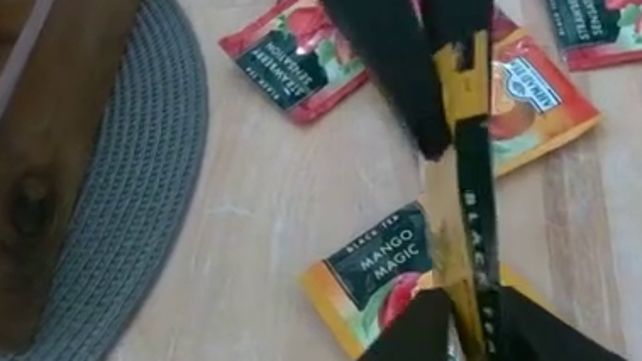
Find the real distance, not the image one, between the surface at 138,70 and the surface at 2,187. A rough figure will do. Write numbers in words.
Ten centimetres.
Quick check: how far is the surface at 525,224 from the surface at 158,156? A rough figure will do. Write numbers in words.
Sixteen centimetres.
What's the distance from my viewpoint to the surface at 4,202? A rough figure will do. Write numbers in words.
Twenty-two centimetres.
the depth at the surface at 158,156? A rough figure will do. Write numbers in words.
Twenty-six centimetres.
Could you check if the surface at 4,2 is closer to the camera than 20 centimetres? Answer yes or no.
No.
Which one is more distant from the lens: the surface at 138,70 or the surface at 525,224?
The surface at 138,70.
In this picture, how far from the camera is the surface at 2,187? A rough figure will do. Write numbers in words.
Twenty-two centimetres.
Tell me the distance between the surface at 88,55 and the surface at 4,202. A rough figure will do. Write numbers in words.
Nine centimetres.
